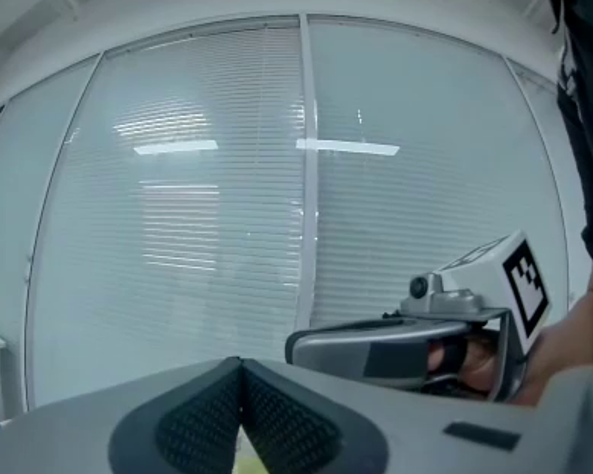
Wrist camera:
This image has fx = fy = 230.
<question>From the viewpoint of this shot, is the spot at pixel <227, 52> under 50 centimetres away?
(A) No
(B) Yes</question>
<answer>A</answer>
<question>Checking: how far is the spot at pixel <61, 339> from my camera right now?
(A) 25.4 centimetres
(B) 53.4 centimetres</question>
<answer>B</answer>
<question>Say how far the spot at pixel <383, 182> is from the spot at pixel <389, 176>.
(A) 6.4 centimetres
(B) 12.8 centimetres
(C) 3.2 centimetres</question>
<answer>C</answer>
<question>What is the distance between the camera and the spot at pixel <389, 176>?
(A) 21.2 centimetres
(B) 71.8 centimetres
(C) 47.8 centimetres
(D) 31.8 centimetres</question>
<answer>B</answer>
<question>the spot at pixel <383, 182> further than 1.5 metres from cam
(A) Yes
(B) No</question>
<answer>B</answer>
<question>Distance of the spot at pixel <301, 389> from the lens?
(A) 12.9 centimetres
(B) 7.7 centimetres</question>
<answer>B</answer>
